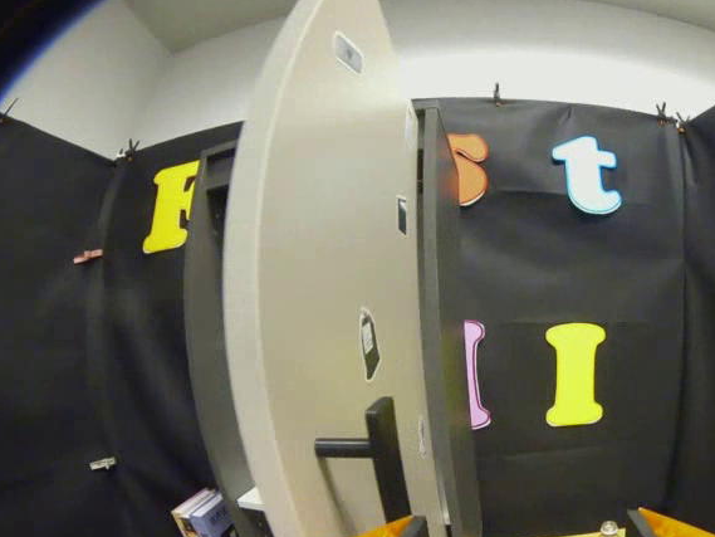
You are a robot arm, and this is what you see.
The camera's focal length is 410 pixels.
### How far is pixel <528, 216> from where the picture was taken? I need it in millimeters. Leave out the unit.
1038

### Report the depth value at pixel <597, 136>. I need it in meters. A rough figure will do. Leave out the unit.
1.05

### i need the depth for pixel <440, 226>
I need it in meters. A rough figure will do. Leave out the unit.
0.51

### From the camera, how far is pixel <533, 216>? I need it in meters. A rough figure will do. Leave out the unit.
1.04

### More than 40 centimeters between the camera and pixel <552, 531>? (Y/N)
Y

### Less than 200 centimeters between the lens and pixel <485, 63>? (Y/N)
Y

